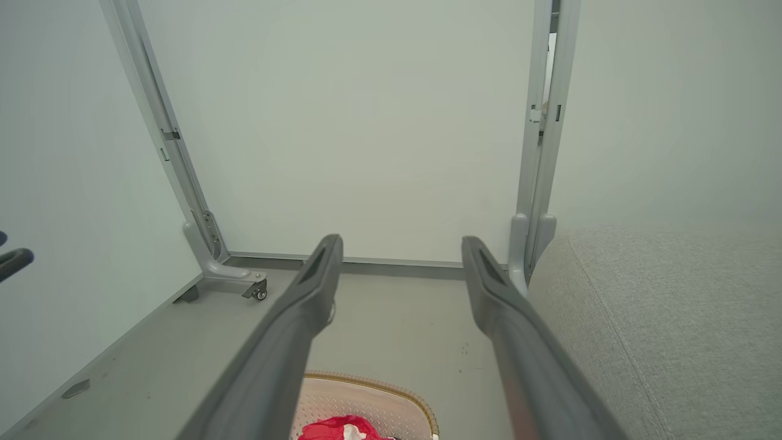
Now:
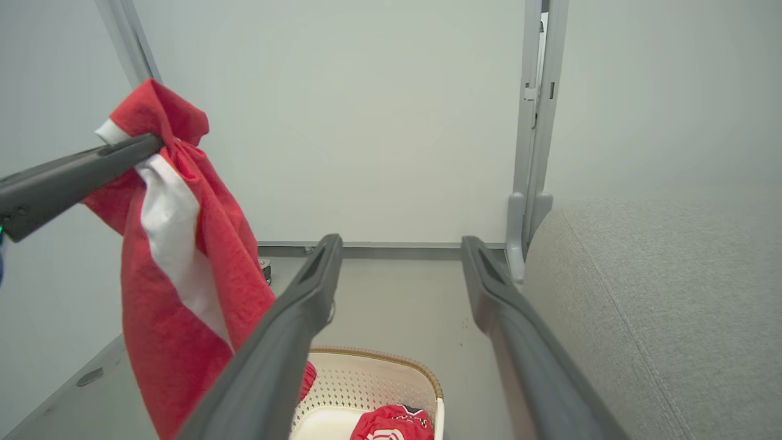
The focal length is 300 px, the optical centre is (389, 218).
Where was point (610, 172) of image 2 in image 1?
[616, 196]
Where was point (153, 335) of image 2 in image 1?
moved
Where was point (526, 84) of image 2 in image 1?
[533, 105]
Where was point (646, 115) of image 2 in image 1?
[654, 140]
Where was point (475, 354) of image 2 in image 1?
[473, 382]
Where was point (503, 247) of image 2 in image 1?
[505, 268]
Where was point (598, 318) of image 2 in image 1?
[605, 361]
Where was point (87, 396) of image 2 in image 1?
[71, 409]
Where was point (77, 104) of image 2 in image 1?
[77, 111]
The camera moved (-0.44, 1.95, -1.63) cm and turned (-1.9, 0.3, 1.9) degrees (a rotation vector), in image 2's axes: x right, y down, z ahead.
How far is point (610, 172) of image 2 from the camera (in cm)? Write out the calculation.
Same point in image 1: (616, 196)
Lens distortion: small
With the camera's turn undone = (616, 196) rotated by (1.9, -0.3, -1.9) degrees = (613, 179)
Disparity in y = 179 - 172 = 7 px, too small to triangulate
Depth ~ 71.2 cm
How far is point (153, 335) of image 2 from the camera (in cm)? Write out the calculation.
Same point in image 1: it moved, so can't triangulate
Depth ~ 16.6 cm
